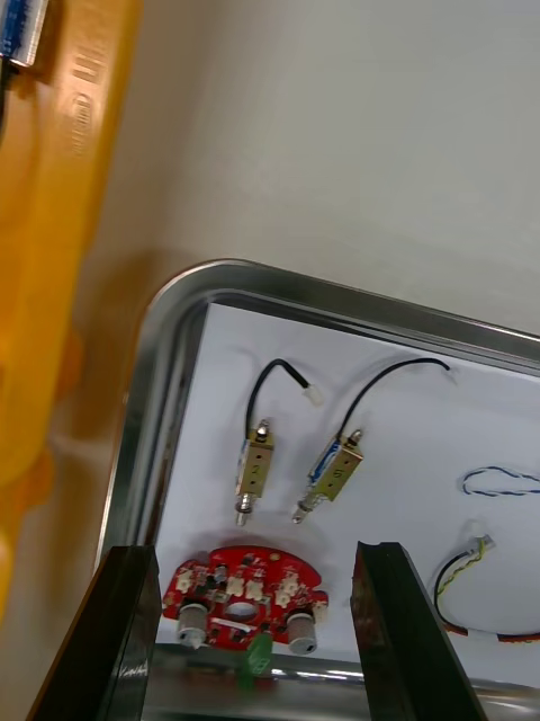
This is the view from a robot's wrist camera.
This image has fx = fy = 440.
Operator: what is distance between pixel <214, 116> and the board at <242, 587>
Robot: About 23.7 cm
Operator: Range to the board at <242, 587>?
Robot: About 24.2 cm
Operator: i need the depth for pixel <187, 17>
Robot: About 17.8 cm
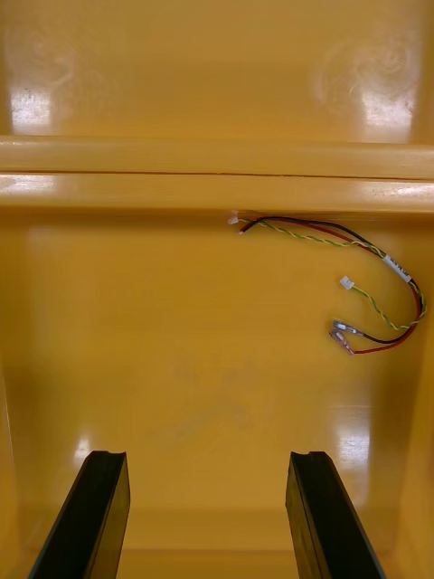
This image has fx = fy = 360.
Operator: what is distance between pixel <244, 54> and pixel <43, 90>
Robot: About 12.2 cm
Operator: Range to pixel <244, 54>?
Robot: About 21.0 cm
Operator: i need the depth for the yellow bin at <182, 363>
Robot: About 25.3 cm
